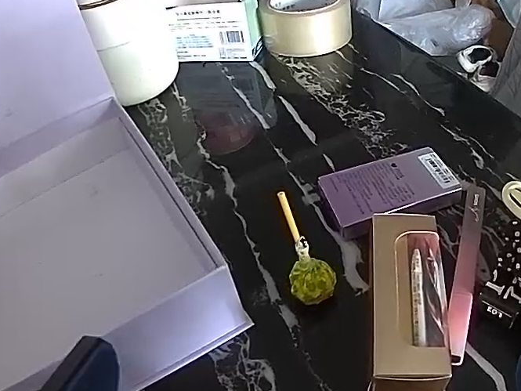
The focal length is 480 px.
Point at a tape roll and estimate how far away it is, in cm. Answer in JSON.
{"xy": [305, 21], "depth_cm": 47.7}
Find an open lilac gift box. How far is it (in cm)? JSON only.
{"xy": [48, 237], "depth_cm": 33.9}
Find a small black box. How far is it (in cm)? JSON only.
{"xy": [503, 291], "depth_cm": 25.5}
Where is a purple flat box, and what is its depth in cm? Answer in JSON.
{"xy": [389, 190], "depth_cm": 32.5}
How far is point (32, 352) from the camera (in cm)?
26.7
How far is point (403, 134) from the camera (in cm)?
39.3
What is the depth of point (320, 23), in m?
0.481
